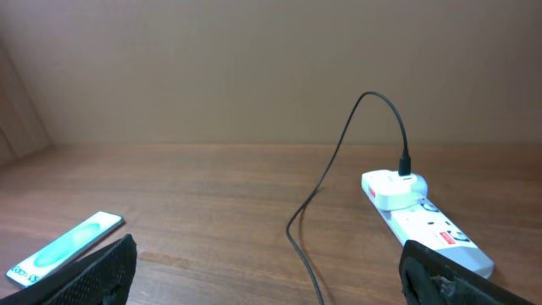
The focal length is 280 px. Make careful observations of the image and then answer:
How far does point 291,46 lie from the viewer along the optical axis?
55.9 centimetres

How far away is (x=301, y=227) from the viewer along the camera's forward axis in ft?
1.25

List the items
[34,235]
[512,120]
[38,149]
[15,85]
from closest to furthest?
[34,235] < [512,120] < [15,85] < [38,149]

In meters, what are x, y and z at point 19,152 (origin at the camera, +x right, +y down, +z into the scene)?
(-0.769, 0.001, 0.839)

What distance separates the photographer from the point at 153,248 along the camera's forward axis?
1.252ft

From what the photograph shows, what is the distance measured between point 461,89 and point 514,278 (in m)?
0.35

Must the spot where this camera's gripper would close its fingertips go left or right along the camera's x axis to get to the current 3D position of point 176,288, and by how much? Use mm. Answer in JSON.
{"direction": "left", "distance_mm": 106}

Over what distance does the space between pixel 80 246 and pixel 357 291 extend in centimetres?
38.4

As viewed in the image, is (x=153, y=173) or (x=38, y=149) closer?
(x=153, y=173)

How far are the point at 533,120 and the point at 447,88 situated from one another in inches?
6.13

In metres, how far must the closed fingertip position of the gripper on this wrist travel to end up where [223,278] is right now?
0.26

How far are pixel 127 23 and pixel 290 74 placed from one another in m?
0.41

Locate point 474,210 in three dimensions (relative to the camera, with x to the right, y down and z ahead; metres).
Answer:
(0.275, 0.078, 0.363)

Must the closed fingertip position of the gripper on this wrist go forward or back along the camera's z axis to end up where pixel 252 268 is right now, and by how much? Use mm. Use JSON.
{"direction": "forward", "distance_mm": 232}

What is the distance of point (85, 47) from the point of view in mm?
715

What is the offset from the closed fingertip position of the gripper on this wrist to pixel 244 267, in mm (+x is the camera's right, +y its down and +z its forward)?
(-29, 105, 236)

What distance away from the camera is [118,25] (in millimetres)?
657

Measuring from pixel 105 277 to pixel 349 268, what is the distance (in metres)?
0.28

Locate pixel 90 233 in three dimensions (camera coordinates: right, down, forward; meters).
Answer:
(-0.277, 0.127, 0.423)

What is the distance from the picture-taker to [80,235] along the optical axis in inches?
16.54

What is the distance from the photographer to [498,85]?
481 millimetres

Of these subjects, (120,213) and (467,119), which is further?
(467,119)

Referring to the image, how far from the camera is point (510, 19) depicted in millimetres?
437

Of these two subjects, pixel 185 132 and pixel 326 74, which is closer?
pixel 326 74

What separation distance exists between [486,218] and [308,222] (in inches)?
8.90

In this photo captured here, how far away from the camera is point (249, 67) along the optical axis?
60.7 cm

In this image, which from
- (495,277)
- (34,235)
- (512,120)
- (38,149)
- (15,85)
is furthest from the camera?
(38,149)
